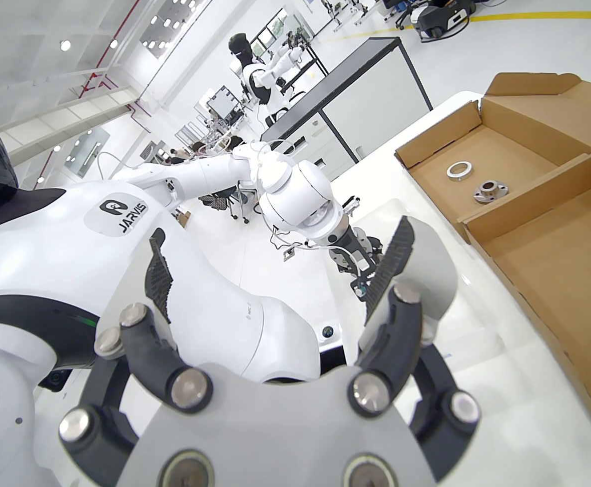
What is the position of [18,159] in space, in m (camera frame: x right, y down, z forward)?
(-4.198, -1.251, 3.098)

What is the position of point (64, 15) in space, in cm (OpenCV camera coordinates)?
(-348.4, -343.0, 285.0)

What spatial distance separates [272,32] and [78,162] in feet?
16.173

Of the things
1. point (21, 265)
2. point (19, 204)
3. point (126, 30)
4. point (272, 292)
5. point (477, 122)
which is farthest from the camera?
point (126, 30)

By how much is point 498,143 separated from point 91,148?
22.450 feet

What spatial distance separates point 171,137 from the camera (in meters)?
5.396

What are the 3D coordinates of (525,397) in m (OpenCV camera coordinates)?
(0.281, 0.189, 0.287)

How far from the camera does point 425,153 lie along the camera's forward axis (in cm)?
62.8

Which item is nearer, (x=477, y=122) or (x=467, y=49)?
(x=477, y=122)

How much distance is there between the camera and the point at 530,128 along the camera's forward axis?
1.417 ft

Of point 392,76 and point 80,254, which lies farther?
point 392,76

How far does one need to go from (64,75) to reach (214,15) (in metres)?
2.867

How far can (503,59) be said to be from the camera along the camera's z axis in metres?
1.736

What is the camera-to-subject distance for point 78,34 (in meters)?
3.308

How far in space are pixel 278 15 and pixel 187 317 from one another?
5.531 meters

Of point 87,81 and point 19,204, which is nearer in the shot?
point 19,204

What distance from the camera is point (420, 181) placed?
1.990ft

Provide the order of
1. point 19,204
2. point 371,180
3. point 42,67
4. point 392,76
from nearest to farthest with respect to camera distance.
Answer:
point 19,204 → point 371,180 → point 392,76 → point 42,67

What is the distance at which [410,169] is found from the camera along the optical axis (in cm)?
65.7

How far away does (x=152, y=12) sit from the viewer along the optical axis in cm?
382.9

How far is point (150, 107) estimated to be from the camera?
5078 millimetres

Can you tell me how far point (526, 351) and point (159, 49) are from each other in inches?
258.95

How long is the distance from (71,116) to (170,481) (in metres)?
6.069
